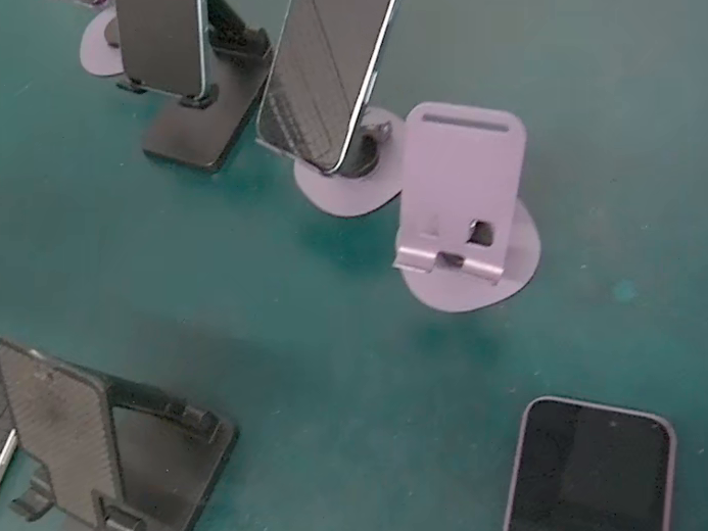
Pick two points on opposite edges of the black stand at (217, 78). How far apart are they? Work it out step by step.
True span ≈ 10.9 cm
Opposite edges: (182, 163), (242, 20)
Apparent span = √((242 - 182)² + (163 - 20)²) = 155 px
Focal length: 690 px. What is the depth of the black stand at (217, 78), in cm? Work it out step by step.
Depth = focal length × true span / apparent span = 690 × 10.9 / 155 = 48.5 cm
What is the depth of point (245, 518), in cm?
37.5
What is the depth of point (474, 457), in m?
0.362
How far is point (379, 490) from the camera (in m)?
0.365
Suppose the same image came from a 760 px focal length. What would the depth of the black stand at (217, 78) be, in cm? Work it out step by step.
Depth = focal length × true span / apparent span = 760 × 10.9 / 155 = 53.4 cm
